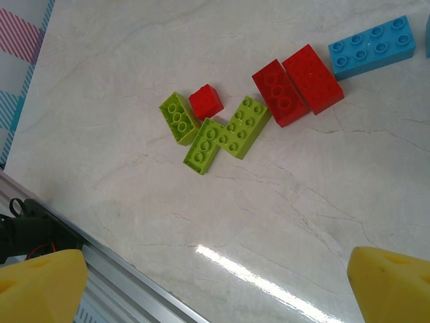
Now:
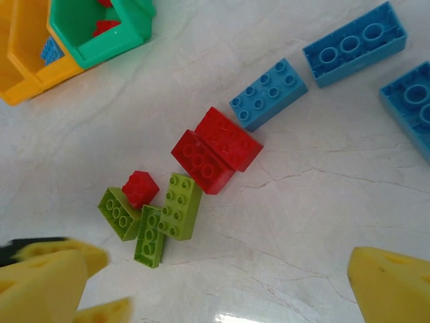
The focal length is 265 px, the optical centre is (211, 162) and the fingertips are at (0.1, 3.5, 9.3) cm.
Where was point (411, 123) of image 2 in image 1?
out of view
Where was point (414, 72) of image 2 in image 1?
out of view
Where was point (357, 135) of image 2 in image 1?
out of view
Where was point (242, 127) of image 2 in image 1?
[332, 72]
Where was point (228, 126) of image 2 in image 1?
[318, 67]
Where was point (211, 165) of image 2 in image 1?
[289, 99]
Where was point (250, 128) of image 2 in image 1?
[340, 75]
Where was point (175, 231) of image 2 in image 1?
[234, 147]
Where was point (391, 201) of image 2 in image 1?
out of view
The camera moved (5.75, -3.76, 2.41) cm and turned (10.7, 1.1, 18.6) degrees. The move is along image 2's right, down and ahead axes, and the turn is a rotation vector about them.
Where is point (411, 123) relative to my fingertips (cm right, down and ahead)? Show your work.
Same point in image 1: out of view, so can't triangulate
Depth ≈ 17.4 cm
Right of the camera ≈ 13.3 cm
Down from the camera ≈ -2.6 cm
Offset = (right, down, depth) − fingertips = (13.3, -2.6, 17.4) − (0.1, 3.5, 9.3) = (13.2, -6.1, 8.1) cm
Between the fingers? no
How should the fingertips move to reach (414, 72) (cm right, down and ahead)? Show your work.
Same point in image 1: out of view, so can't triangulate
Depth ≈ 17.3 cm
Right of the camera ≈ 13.4 cm
Down from the camera ≈ -6.0 cm
Offset = (right, down, depth) − fingertips = (13.4, -6.0, 17.3) − (0.1, 3.5, 9.3) = (13.3, -9.5, 8.0) cm
Between the fingers? no
